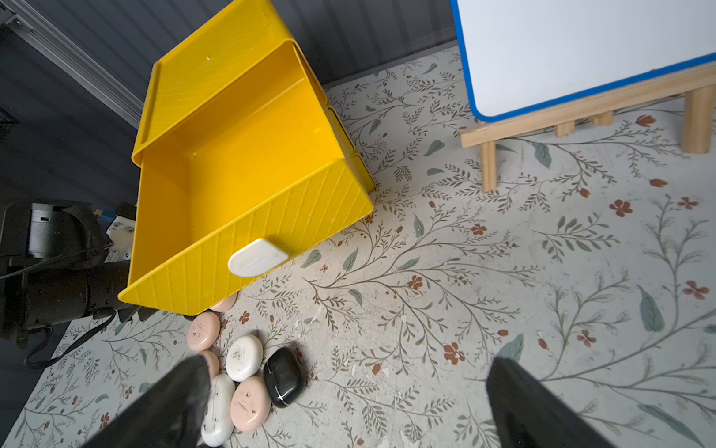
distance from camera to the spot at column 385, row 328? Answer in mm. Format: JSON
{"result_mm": 342}
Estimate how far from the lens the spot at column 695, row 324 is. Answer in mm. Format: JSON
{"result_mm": 246}
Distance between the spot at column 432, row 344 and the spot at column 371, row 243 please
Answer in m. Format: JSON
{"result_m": 0.137}
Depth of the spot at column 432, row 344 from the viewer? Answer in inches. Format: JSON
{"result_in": 12.4}
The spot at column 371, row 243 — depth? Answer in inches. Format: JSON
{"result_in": 15.6}
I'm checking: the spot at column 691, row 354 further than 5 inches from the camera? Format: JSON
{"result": true}
